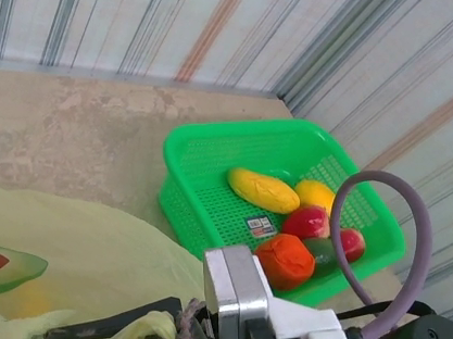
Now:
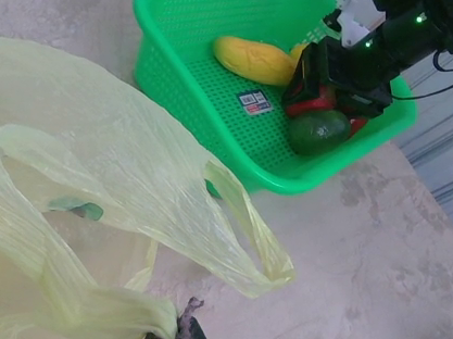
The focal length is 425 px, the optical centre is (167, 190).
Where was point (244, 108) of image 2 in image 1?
[251, 231]
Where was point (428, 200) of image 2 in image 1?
hidden
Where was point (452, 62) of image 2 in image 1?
[439, 202]
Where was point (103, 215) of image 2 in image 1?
hidden
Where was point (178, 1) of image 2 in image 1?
[200, 143]
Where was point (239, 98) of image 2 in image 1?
[247, 222]
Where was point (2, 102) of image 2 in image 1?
[57, 231]
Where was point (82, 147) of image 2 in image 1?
[112, 271]
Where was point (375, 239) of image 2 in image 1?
out of view
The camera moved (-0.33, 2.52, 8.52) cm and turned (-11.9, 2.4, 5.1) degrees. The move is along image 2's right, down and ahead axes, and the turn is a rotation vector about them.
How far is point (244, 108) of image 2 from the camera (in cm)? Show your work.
Match in image 1: (251, 231)
Lens distortion: small
With the camera's turn undone = (251, 231) rotated by (11.9, -2.4, -5.1) degrees = (232, 136)
Parallax in y = 136 − 108 = 28 px
Pixels from centre = 136 − 190 = -54 px
Depth = (focal length × move down − pixels from centre × move ahead) / parallax = (425 × 2.52 − (-54) × 8.52) / 28 = (1071 − (-460.08)) / 28 = 1531.08 / 28 = 54.7 cm
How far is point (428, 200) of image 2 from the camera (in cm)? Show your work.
Match in image 1: hidden, so can't triangulate
Estimated depth ≈ 66.1 cm
